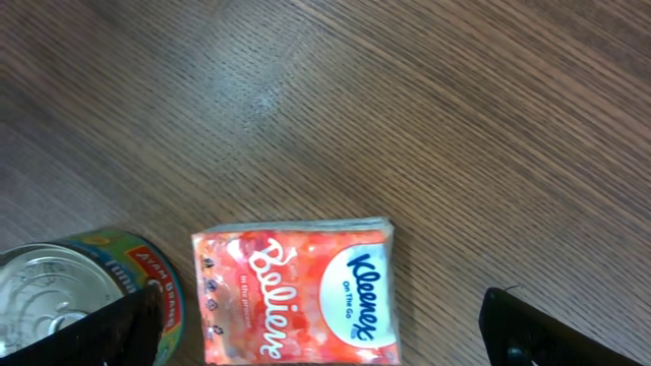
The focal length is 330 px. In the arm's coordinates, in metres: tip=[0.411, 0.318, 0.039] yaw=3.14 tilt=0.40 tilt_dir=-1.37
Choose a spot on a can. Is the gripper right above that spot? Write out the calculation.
Can: at (66, 275)
Spot straight below the gripper: (325, 284)
Offset right in the image: about -0.096 m
Offset up in the image: about -0.001 m
Image right, in the arm's axes = (cos(yaw), sin(yaw)) = (cos(3.14), sin(3.14)) = (-1.000, 0.002)
Image up, in the arm's axes = (-sin(yaw), cos(yaw)) = (-0.002, -1.000)
Move = offset right * image right + offset up * image up = -0.096 * (-1.000, 0.002) + (-0.001) * (-0.002, -1.000) = (0.096, 0.001) m
Target = tip + move = (0.411, 0.318) + (0.096, 0.001) = (0.507, 0.319) m
Length of the move = sqrt(0.096^2 + 0.001^2) = 0.096 m
Lined up (within 0.02 m)? 0.096 >= 0.02, so no
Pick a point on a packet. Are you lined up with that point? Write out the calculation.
Packet: at (295, 278)
Spot straight below the gripper: (325, 284)
Offset right in the image: about -0.010 m
Offset up in the image: about 0.001 m
Image right, in the arm's axes = (cos(yaw), sin(yaw)) = (cos(3.14), sin(3.14)) = (-1.000, 0.002)
Image up, in the arm's axes = (-sin(yaw), cos(yaw)) = (-0.002, -1.000)
Move = offset right * image right + offset up * image up = -0.010 * (-1.000, 0.002) + 0.001 * (-0.002, -1.000) = (0.010, -0.001) m
Target = tip + move = (0.411, 0.318) + (0.010, -0.001) = (0.421, 0.317) m
Length of the move = sqrt(0.010^2 + (-0.001)^2) = 0.010 m
Lined up (within 0.02 m)? 0.010 < 0.02, so yes
